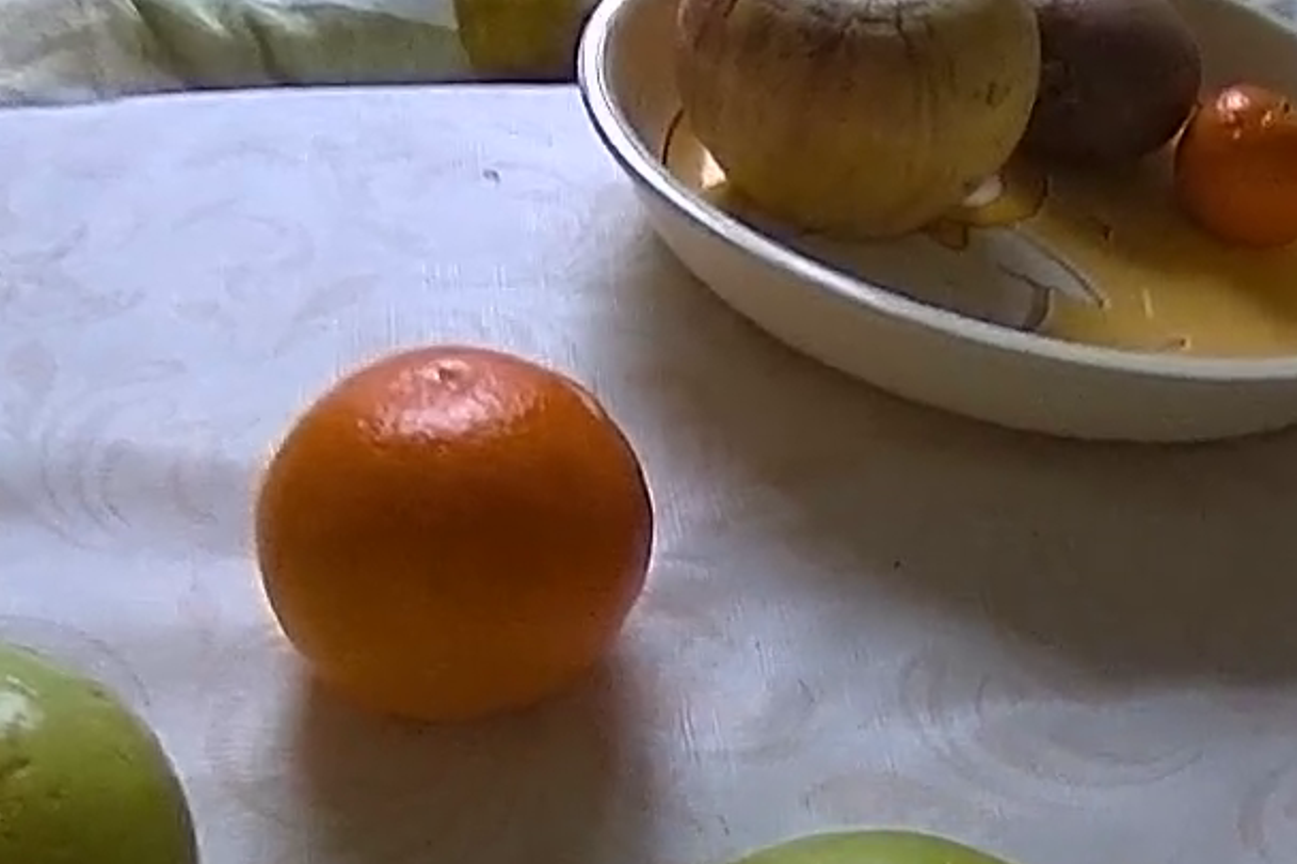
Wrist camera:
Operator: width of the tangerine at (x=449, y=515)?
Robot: 54 mm.
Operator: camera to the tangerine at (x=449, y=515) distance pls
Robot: 201 mm.
